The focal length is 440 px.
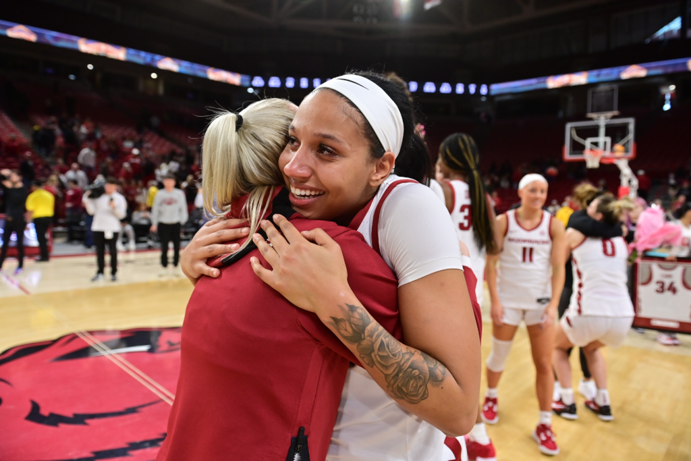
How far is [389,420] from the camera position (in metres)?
1.08

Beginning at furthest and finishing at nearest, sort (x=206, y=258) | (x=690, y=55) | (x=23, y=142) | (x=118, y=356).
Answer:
(x=690, y=55) > (x=23, y=142) > (x=118, y=356) > (x=206, y=258)

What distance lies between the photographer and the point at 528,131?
2378 cm

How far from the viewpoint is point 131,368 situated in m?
3.65

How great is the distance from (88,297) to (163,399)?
360 centimetres

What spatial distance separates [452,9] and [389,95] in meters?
25.7

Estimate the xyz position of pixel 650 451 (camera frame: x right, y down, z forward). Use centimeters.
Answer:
(201, 145, 289)

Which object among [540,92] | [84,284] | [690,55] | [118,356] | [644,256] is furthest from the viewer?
[540,92]

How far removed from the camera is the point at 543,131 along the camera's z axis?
23250mm

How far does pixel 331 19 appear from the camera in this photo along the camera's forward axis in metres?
24.1

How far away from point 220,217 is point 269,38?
86.0ft

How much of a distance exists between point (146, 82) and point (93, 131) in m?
7.22

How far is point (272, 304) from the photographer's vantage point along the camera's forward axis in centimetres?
88

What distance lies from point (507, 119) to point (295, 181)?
2690 cm

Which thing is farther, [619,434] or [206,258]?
[619,434]

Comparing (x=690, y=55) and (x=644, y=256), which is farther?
(x=690, y=55)

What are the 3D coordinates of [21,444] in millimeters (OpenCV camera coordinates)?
(-1870, 1236, 2531)

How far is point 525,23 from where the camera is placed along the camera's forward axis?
2262 centimetres

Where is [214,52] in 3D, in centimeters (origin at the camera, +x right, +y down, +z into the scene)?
(-706, -963, 2367)

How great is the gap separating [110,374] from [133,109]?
2122cm

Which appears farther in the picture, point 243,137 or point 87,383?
point 87,383

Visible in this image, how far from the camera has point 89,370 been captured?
141 inches

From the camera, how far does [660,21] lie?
2017cm
